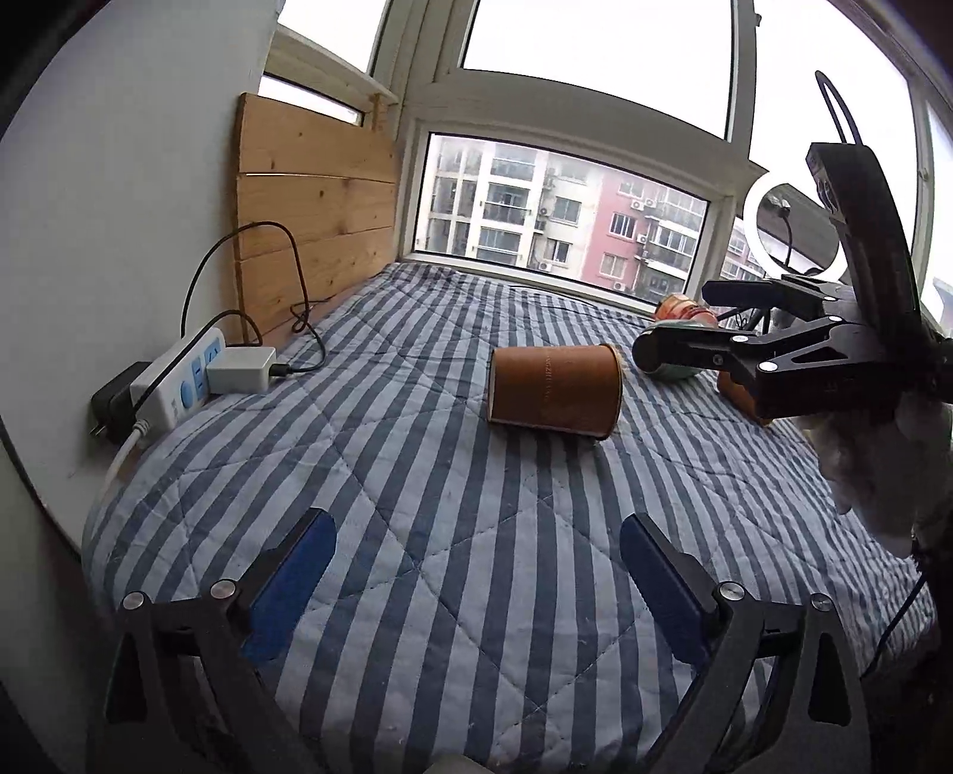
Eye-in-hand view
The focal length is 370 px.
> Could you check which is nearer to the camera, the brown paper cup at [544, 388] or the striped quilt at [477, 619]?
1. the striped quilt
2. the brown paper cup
1.
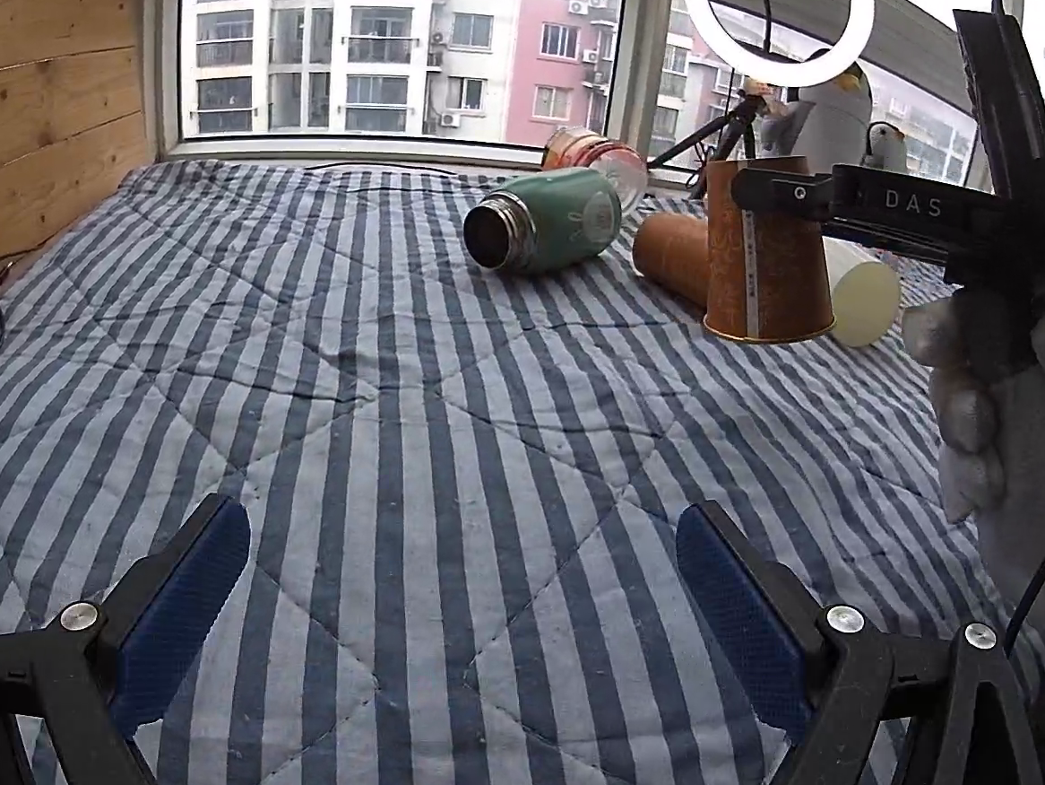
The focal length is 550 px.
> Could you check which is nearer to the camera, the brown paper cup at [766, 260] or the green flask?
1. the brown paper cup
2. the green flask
1.
